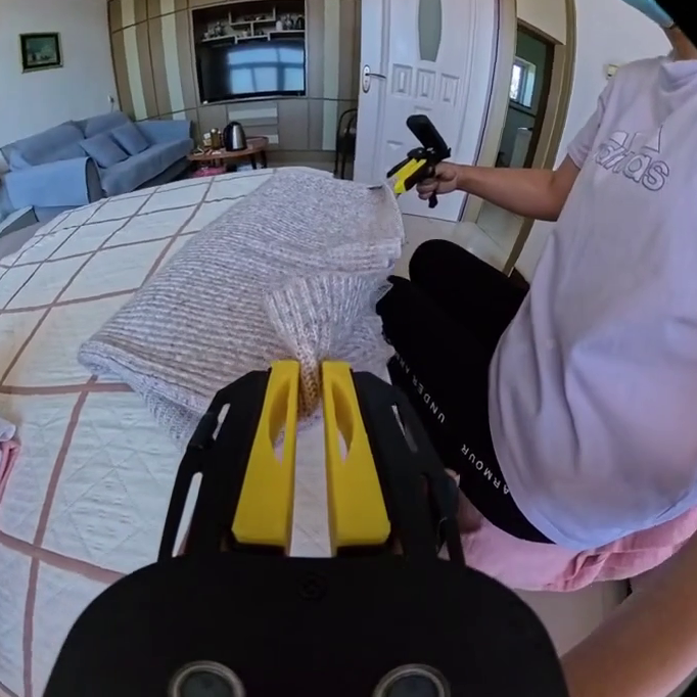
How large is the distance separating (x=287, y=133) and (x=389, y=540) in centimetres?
418.2

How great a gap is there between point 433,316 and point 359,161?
6.712 ft

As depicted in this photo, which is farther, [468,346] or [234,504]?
[468,346]

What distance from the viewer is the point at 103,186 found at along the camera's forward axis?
1.319m

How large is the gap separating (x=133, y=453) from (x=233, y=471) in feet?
0.745

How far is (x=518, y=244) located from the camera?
1.512 metres

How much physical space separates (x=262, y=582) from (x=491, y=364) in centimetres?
44.7

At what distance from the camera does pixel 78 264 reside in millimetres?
430

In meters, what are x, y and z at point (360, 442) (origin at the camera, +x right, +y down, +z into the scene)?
(0.004, 0.028, 0.085)

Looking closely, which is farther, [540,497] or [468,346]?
[468,346]

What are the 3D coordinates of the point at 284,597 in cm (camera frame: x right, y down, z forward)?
(-1.0, 4.7, 4.0)

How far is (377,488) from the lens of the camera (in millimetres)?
72

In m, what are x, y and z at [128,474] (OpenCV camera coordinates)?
(-0.196, 0.114, 0.192)

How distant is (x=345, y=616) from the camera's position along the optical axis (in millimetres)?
39

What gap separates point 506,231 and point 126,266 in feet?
10.100

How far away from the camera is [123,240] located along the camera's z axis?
1.630ft

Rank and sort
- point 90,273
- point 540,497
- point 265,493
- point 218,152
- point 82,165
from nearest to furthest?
point 265,493 → point 540,497 → point 90,273 → point 82,165 → point 218,152

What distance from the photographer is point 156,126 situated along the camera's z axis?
7.590ft

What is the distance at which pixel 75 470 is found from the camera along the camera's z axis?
0.586 ft

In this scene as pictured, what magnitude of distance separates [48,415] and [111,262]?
0.364 meters

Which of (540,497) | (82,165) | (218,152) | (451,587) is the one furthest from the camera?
(218,152)

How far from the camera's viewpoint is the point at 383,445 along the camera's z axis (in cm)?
8.4

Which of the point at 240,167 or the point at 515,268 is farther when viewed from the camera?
the point at 240,167
